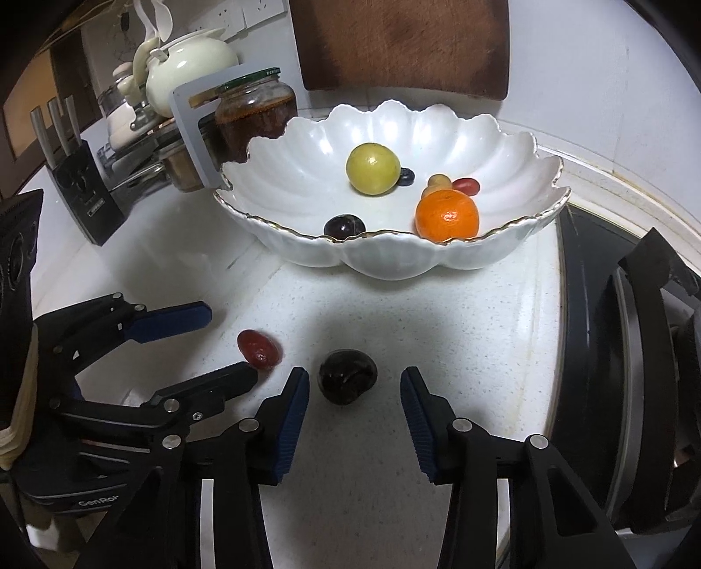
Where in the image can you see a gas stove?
(622, 350)

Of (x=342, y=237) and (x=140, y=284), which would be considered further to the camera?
(x=140, y=284)

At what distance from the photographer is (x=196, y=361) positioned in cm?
16.2

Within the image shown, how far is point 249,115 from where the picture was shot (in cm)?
23.0

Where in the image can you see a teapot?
(189, 66)

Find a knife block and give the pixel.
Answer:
(83, 193)

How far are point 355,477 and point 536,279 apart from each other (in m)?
0.18

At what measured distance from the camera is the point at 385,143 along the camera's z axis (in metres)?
0.28

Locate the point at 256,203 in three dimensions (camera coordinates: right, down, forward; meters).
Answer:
(-0.079, -0.079, 0.200)

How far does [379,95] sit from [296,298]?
304 millimetres

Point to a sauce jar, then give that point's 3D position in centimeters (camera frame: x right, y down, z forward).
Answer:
(256, 116), at (-10.7, -20.4, 23.4)

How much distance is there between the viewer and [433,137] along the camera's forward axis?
0.27 m

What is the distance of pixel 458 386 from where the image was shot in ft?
0.43

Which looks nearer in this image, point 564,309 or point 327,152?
point 564,309

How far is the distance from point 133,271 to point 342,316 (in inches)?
11.10

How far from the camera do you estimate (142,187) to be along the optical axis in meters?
0.48

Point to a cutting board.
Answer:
[403, 44]

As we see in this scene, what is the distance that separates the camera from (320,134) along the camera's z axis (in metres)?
0.27

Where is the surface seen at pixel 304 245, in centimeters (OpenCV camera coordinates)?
(-2.4, -2.7, 12.7)

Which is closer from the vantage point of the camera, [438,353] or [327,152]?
[438,353]

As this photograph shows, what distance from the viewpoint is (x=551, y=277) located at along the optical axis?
16.5cm

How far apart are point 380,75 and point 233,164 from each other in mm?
205
